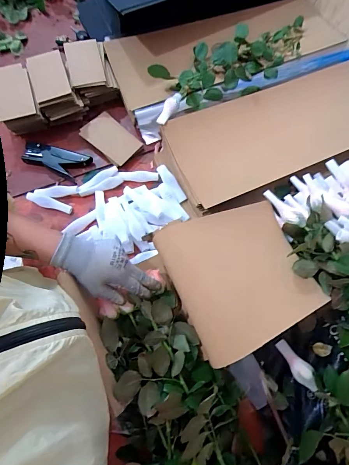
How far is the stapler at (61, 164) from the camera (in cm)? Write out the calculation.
Edge pixels: (26, 142), (90, 164)
True size ≈ 16.0 cm
Size in the image = sqrt((90 - 26)^2 + (164 - 142)^2) = 68 px
Focal length ≈ 290 px
Distance = focal length * true size / size in the image = 290 * 16.0 / 68 = 68.2 cm
